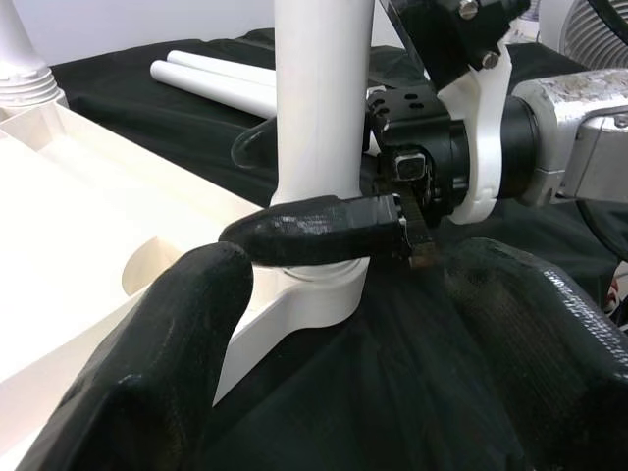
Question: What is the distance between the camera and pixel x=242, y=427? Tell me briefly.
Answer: Looking through the camera, pixel x=242, y=427 is about 17.0 cm away.

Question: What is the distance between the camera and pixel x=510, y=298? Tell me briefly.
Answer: Looking through the camera, pixel x=510, y=298 is about 7.5 cm away.

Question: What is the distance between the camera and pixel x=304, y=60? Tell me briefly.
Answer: Looking through the camera, pixel x=304, y=60 is about 14.5 cm away.

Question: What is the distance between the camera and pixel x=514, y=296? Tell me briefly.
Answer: Looking through the camera, pixel x=514, y=296 is about 7.4 cm away.

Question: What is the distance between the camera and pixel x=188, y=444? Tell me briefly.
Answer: Looking through the camera, pixel x=188, y=444 is about 6.4 cm away.

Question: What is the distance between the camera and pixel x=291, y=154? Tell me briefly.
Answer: Looking through the camera, pixel x=291, y=154 is about 16.4 cm away.

